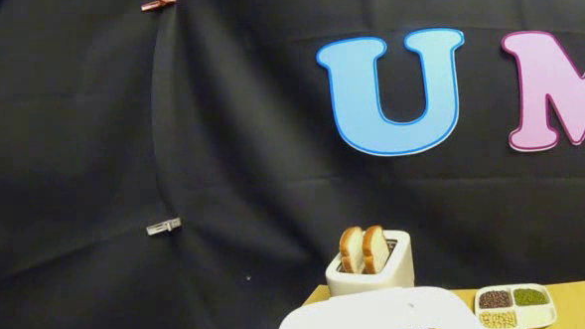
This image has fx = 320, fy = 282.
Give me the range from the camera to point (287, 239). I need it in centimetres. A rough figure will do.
85
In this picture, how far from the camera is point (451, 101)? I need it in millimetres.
607
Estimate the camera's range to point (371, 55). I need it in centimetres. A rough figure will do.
67
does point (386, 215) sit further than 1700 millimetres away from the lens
no
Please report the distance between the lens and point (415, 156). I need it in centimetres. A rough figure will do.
66
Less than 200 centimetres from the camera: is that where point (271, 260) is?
yes
